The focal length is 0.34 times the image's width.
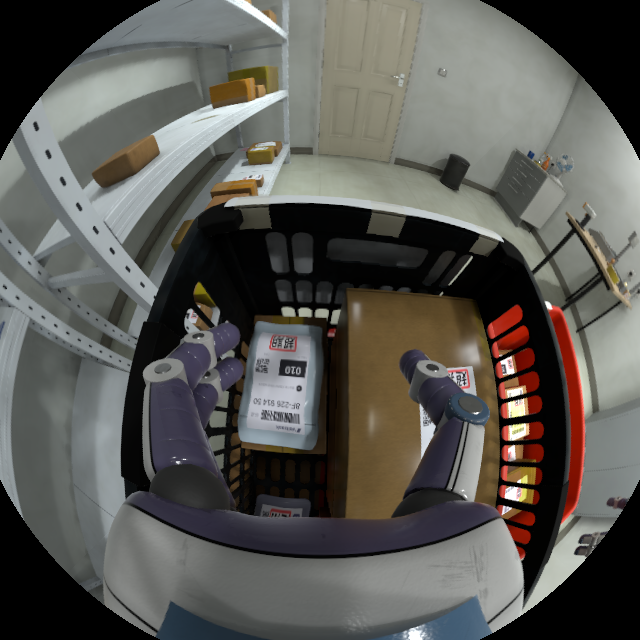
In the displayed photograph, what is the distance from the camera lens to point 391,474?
0.16 m

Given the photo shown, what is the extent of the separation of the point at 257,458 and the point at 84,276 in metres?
0.53

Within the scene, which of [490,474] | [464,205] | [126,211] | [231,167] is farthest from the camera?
[464,205]

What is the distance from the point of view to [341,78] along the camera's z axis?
3.424 feet

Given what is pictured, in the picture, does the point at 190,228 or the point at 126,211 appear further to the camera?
the point at 126,211

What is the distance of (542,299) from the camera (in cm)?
14.4

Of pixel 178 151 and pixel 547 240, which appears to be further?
pixel 547 240

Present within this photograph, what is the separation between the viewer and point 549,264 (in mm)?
1431

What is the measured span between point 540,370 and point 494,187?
3.18 m

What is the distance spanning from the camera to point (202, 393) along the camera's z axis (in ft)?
0.29

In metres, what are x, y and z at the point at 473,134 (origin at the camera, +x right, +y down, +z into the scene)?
(1.659, -2.005, 1.271)

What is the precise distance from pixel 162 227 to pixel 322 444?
5.974 ft

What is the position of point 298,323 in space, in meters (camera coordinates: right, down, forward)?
(-0.032, 0.005, 0.323)

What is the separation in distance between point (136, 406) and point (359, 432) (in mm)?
182

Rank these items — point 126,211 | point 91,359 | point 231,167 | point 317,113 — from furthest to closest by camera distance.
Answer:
point 317,113 > point 231,167 > point 91,359 > point 126,211

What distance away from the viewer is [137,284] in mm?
293

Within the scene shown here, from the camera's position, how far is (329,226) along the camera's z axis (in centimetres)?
18.6

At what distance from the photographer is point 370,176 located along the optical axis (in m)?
1.66

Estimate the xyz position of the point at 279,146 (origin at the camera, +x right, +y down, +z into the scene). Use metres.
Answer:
(-0.332, -1.421, 1.345)

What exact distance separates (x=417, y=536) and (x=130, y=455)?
15.0 centimetres

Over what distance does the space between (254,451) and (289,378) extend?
0.23 meters

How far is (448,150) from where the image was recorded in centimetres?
155.7

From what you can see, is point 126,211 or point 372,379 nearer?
point 372,379
